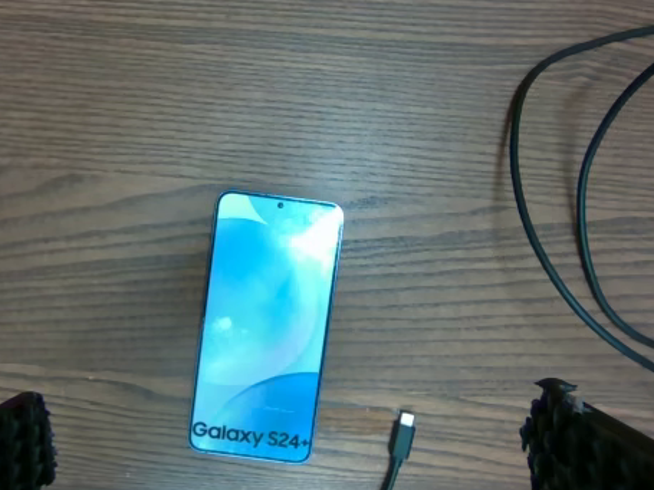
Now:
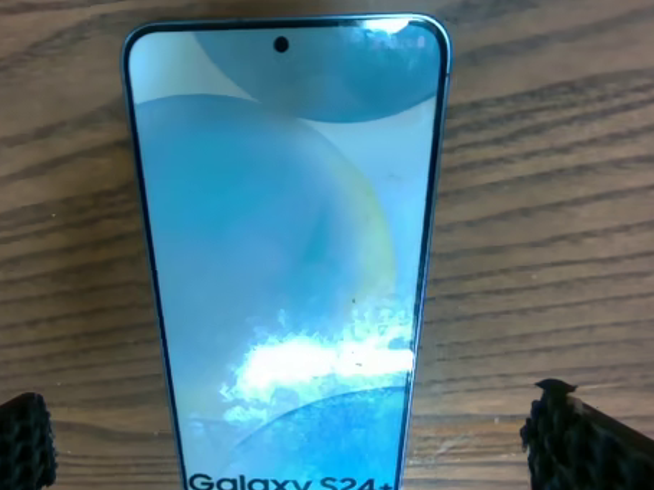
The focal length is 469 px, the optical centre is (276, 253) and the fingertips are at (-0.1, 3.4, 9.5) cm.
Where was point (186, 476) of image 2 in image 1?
[192, 423]
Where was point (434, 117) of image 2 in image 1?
[336, 243]
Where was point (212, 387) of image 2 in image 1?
[220, 363]
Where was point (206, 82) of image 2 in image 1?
[249, 215]
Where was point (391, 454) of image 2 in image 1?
[309, 419]
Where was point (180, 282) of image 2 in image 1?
[218, 305]
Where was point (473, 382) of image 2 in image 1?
[355, 383]
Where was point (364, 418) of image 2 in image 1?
[296, 392]
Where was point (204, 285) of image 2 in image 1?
[229, 304]
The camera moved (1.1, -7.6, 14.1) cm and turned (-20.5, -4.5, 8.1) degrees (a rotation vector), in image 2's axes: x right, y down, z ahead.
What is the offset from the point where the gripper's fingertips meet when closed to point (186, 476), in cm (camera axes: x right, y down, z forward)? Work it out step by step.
In image 1: (192, 423)
Lens distortion: small
Without the rotation = (192, 423) rotated by (20.5, 4.5, -8.1) degrees = (245, 255)
Shift in y = 255 − 476 = -221 px
Pixels from centre = 255 − 253 = 2 px
Depth = (focal length × move down − pixels from centre × move ahead) ÷ shift = (469 × (-7.6) − 2 × 14.1) ÷ (-221) = (-3564.4 − 28.2) ÷ (-221) = -3592.6 ÷ (-221) = 16.3 cm
Right of the camera = (x − centre x) × depth ÷ focal length = (186 − 276) × 16.3 ÷ 469 = -3.1 cm
Down from the camera = (y − centre y) × depth ÷ focal length = (476 − 253) × 16.3 ÷ 469 = 7.8 cm
From the fingertips = (right, down, depth) − fingertips = (-3.1, 7.8, 16.3) − (-0.1, 3.4, 9.5) = (-3.0, 4.4, 6.8) cm
Is that point where the fingertips would close? no
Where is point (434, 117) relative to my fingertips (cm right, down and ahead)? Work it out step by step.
In image 1: (336, 243)
Lens distortion: small
Without the rotation = (336, 243) rotated by (20.5, 4.5, -8.1) degrees = (366, 53)
Shift in x = 366 − 434 = -68 px
Pixels from centre = 366 − 276 = 90 px
Depth = (focal length × move right − pixels from centre × move ahead) ÷ shift = (469 × 1.1 − 90 × 14.1) ÷ (-68) = (515.9 − 1269) ÷ (-68) = -753.1 ÷ (-68) = 11.1 cm
Right of the camera = (x − centre x) × depth ÷ focal length = (434 − 276) × 11.1 ÷ 469 = 3.7 cm
Down from the camera = (y − centre y) × depth ÷ focal length = (117 − 253) × 11.1 ÷ 469 = -3.2 cm
From the fingertips = (right, down, depth) − fingertips = (3.7, -3.2, 11.1) − (-0.1, 3.4, 9.5) = (3.8, -6.6, 1.6) cm
Is that point where the fingertips would close? no
